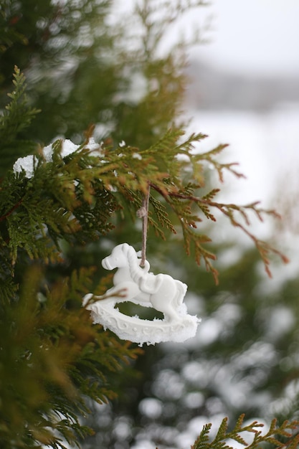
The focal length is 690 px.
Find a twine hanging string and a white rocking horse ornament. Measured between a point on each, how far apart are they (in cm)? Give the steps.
Twine hanging string: at (144, 225), depth ~ 41.4 cm
White rocking horse ornament: at (143, 296), depth ~ 42.8 cm
Difference in the image plane ~ 4.4 cm
Depth difference = 42.8 - 41.4 = 1.4 cm
Straight-line distance = sqrt(difference in the image plane**2 + depth difference**2) = sqrt(4.4**2 + 1.4**2) = 4.6 cm
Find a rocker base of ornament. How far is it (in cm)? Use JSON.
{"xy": [143, 325], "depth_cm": 42.1}
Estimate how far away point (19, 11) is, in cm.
55.2
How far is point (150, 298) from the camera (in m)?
0.43
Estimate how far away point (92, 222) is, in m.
0.43
